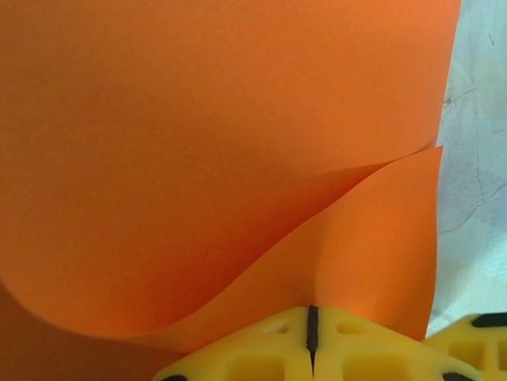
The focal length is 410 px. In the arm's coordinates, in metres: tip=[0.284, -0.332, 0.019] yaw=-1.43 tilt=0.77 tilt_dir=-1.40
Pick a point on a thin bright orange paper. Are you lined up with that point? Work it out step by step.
Thin bright orange paper: pixel (212, 99)
Where the gripper would land if lowered straight down: (305, 324)
Offset right in the image ≈ -0.018 m
Offset up in the image ≈ 0.057 m
Image right, in the arm's axes = (cos(yaw), sin(yaw)) = (cos(-1.43), sin(-1.43)) = (0.140, -0.990)
Image up, in the arm's axes = (-sin(yaw), cos(yaw)) = (0.990, 0.140)
Move = offset right × image right + offset up × image up = -0.018 × (0.140, -0.990) + 0.057 × (0.990, 0.140) = (0.054, 0.026) m
New position = tip + move = (0.284, -0.332) + (0.054, 0.026) = (0.338, -0.306) m
Length of the move = √(0.054² + 0.026²) = 0.060 m
Lined up (within 0.02 m)? 0.060 ≥ 0.02, so no
